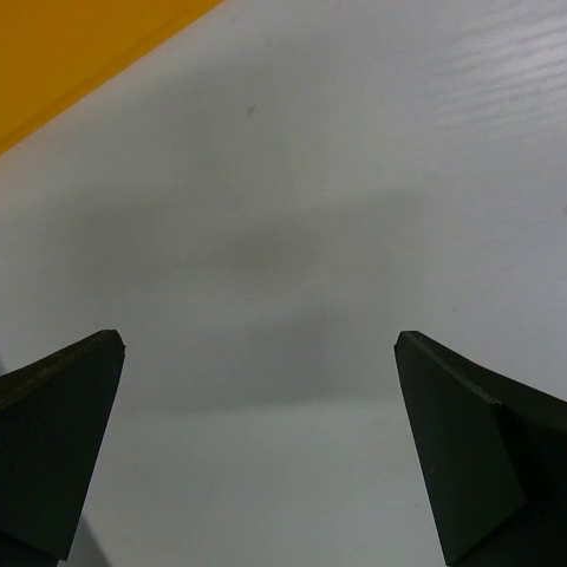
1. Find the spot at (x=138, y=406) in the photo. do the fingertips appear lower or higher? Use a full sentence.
The fingertips are higher in the photo.
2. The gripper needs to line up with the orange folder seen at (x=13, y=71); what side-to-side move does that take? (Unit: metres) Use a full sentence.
The left/right displacement of the orange folder seen at (x=13, y=71) relative to the tool tip is 0.105 m left.
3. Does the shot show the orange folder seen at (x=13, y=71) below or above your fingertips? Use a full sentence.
In the shot, the orange folder seen at (x=13, y=71) is above the fingertips.
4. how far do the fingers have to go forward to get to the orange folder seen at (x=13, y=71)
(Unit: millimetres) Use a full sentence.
The fingertips would draw level with the orange folder seen at (x=13, y=71) after a forward move of 111 mm.
